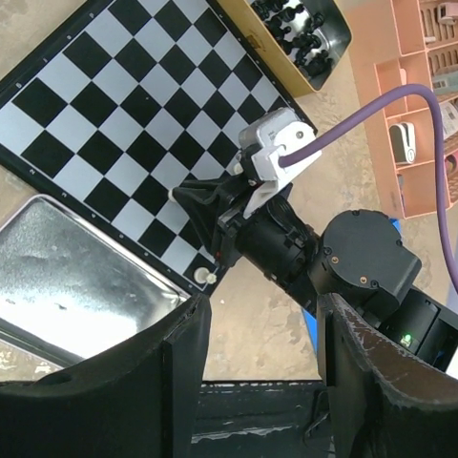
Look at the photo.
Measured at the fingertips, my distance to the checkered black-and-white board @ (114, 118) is 32 cm.
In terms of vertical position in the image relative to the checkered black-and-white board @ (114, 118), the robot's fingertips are further down.
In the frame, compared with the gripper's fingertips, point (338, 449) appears lower.
